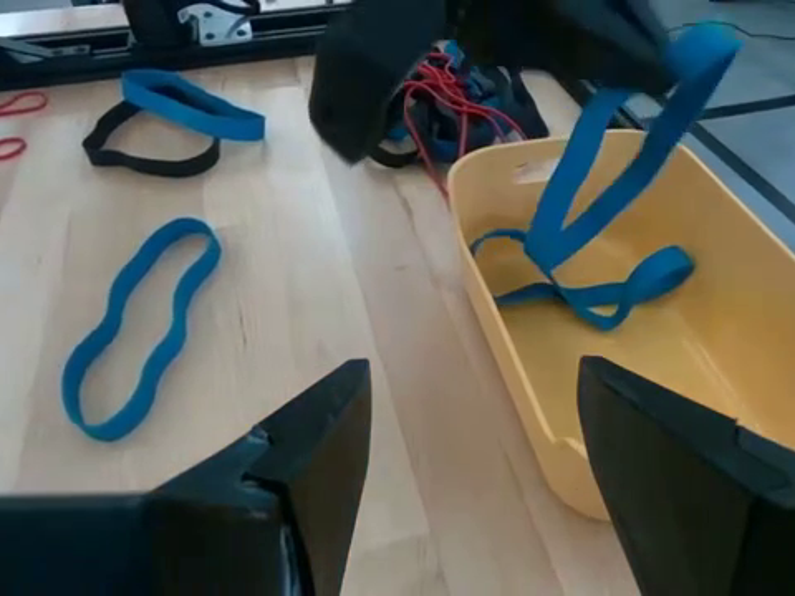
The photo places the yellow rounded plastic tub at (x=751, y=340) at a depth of 28.0 cm.
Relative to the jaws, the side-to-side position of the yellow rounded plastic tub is 16.4 cm right.
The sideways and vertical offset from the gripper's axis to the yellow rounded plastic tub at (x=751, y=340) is 16.4 cm right and 6.4 cm down.
